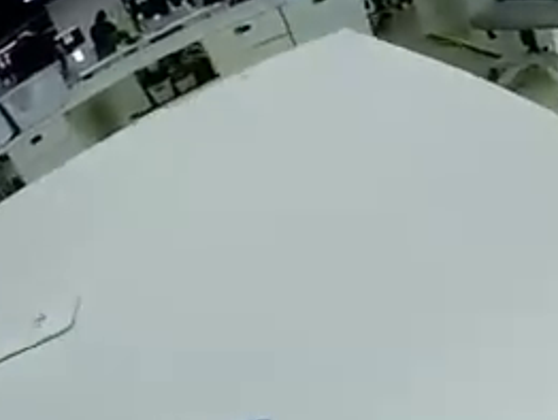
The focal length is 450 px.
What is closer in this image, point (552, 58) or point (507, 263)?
point (507, 263)

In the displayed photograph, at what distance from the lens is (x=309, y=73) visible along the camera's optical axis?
0.654 metres

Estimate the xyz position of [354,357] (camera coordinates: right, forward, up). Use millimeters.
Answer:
(38, 210, -72)

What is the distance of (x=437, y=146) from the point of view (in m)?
0.342

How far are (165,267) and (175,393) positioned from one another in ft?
0.452

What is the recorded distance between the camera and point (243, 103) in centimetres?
65.8

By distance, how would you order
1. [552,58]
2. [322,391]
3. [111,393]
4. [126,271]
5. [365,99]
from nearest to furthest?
[322,391]
[111,393]
[126,271]
[365,99]
[552,58]

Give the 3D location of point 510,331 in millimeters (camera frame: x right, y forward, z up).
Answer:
(108, 183, -54)

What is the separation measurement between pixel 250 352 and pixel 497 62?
7.762 ft

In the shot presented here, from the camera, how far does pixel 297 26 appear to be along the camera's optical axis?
6.839 ft

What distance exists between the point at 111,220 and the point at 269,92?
0.307 m

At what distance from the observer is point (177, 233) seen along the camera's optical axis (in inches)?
15.54

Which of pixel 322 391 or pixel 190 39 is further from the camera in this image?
pixel 190 39

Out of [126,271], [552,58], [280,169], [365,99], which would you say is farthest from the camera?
[552,58]

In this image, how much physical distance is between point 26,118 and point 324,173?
85.58 inches

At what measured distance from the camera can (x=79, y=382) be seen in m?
0.272

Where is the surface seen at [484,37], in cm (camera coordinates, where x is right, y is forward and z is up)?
(120.5, 231.2, 103.1)

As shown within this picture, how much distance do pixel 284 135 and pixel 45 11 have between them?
6.087 metres

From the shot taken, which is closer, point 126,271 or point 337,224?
point 337,224

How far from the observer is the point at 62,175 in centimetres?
80.5

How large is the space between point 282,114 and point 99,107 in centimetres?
239.6

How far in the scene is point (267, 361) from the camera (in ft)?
0.753

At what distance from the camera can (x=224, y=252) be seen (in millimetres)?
337
